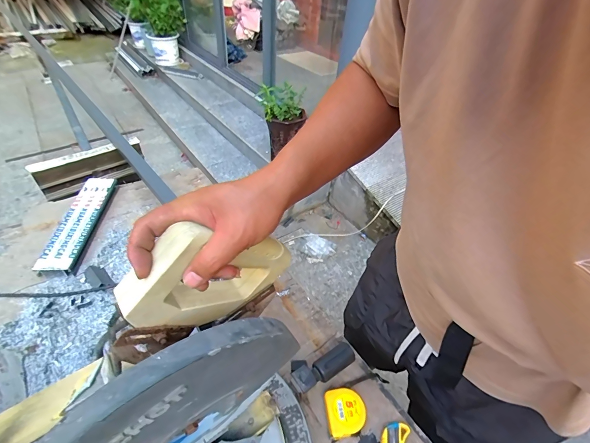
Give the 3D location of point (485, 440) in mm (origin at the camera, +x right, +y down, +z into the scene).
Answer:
(309, 354, 497)

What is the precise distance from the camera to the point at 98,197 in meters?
0.875

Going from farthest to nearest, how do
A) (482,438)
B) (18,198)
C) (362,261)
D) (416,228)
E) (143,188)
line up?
(18,198) > (362,261) > (143,188) > (482,438) > (416,228)

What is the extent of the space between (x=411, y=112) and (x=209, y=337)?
0.269 metres

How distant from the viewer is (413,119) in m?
0.286

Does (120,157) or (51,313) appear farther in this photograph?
(120,157)

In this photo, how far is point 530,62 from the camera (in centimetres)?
19.1

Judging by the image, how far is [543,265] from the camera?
0.707 feet

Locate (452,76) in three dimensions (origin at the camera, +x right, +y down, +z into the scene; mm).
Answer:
(122, -112, 237)

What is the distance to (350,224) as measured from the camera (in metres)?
1.850

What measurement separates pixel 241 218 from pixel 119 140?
0.915 meters

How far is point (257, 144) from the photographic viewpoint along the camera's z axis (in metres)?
2.098

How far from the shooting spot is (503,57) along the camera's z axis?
20.1 cm

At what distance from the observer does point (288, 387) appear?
0.513 m

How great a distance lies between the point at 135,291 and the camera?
0.281 metres

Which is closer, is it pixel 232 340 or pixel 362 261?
pixel 232 340

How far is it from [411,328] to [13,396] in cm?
68.0

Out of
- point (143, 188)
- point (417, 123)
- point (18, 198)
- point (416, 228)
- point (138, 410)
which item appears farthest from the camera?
point (18, 198)

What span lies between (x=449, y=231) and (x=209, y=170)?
2.027 m

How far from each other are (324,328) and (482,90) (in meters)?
0.545

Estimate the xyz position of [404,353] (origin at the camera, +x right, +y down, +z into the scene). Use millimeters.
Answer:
(207, 248, 576)

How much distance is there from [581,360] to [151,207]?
38.11 inches

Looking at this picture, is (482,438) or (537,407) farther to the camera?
(482,438)
